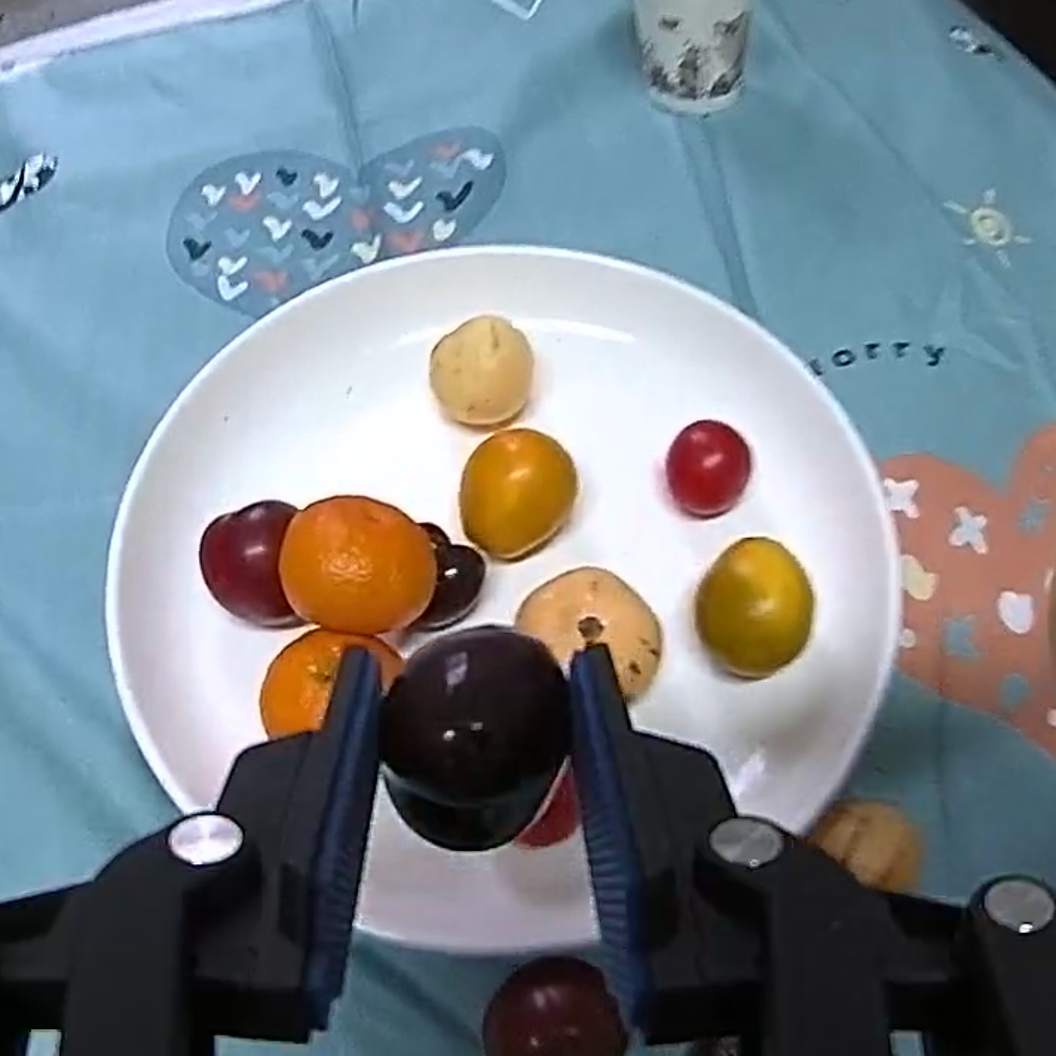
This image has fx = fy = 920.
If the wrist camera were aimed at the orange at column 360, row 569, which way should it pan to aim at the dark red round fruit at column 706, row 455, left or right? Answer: Right
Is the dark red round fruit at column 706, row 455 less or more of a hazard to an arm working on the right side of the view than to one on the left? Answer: More
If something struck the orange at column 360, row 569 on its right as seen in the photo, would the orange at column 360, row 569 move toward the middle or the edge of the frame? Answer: The edge
